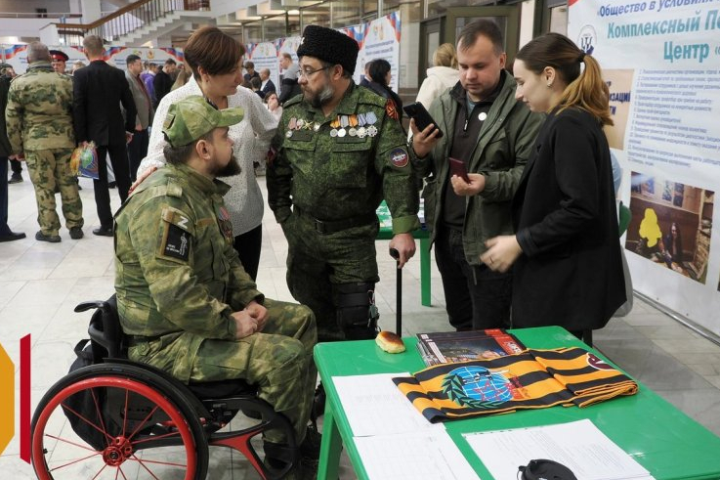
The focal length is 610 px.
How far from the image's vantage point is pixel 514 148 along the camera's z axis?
2.22 metres

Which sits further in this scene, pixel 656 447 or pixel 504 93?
pixel 504 93

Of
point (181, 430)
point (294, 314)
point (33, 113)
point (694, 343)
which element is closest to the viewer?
point (181, 430)

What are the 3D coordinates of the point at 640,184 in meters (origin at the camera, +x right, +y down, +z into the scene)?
(1.65, -0.33, 3.63)

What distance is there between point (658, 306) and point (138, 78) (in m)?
5.99

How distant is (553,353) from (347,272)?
0.97m

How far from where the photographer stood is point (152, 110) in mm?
7863

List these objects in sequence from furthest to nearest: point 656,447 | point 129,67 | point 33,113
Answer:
point 129,67, point 33,113, point 656,447

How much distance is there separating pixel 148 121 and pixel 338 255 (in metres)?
5.35

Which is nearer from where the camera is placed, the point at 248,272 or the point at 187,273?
the point at 187,273

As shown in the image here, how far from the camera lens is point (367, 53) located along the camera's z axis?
360 inches

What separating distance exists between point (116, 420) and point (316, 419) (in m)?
0.73

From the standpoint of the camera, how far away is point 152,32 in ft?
62.0

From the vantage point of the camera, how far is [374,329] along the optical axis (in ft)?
7.85

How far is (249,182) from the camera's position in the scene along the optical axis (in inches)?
92.4

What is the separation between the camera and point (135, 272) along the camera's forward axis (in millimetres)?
1750

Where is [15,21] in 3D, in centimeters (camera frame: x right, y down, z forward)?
(-1282, -814, 2250)

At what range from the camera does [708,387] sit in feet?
9.06

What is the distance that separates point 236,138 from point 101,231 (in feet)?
11.8

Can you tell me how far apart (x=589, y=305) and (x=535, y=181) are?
1.24 ft

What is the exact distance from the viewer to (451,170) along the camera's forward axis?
2183mm

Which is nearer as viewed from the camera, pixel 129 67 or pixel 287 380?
pixel 287 380

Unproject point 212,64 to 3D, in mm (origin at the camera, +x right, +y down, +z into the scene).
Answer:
(-502, -598, 2070)
